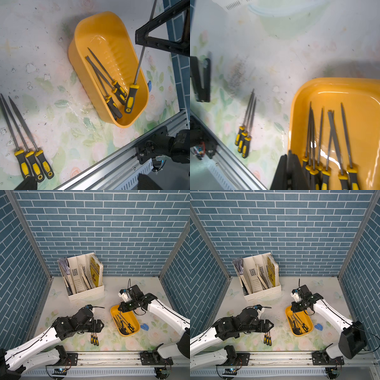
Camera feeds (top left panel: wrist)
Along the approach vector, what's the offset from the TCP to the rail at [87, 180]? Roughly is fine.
I'd say 13cm.
